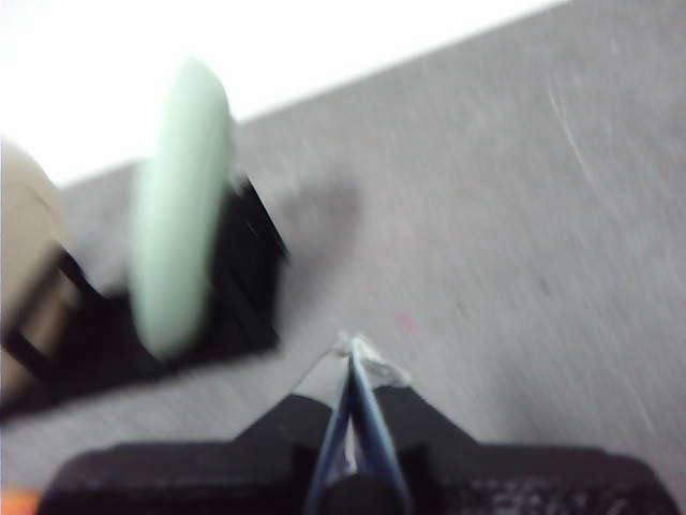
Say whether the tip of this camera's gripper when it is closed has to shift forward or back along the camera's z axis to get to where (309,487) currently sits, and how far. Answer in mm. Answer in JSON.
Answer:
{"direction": "back", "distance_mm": 52}

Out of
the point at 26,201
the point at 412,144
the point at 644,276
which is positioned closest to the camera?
the point at 644,276

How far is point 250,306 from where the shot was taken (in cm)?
31.8

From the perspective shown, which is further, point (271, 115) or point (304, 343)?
point (271, 115)

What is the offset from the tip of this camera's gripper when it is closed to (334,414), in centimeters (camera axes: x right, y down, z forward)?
(-0.4, 0.1, -3.0)

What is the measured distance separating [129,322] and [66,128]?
0.48 metres

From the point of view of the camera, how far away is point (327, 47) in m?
0.70

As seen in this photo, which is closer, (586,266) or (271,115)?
(586,266)

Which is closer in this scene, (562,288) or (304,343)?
(562,288)

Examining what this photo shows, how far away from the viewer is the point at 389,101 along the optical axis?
2.046 ft

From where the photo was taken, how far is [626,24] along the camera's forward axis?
1.855 feet

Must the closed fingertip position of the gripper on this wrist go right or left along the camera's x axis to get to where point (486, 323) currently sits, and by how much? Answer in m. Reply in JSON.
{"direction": "right", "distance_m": 0.082}

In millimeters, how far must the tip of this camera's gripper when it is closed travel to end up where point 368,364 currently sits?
13

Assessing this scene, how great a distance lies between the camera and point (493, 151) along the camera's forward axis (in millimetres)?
448

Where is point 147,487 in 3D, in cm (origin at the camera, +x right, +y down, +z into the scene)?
(-2.2, 2.5, 5.2)

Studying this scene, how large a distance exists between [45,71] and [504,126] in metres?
0.65

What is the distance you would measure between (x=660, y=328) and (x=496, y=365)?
0.285 feet

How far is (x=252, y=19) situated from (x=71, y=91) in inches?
11.55

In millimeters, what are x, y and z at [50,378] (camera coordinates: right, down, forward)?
(-227, 92, 367)

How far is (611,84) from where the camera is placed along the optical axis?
0.47 m

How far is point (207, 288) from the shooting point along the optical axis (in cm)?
30.2

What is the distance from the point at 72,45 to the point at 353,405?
0.76 metres

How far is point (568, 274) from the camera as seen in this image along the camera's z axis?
30.6 centimetres

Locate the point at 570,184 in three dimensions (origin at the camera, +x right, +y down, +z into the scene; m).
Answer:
(0.169, -0.056, 0.374)

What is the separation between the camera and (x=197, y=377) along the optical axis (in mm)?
347

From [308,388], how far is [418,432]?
2.6 cm

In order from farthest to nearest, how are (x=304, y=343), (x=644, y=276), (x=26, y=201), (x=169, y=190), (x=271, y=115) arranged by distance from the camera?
1. (x=271, y=115)
2. (x=26, y=201)
3. (x=304, y=343)
4. (x=644, y=276)
5. (x=169, y=190)
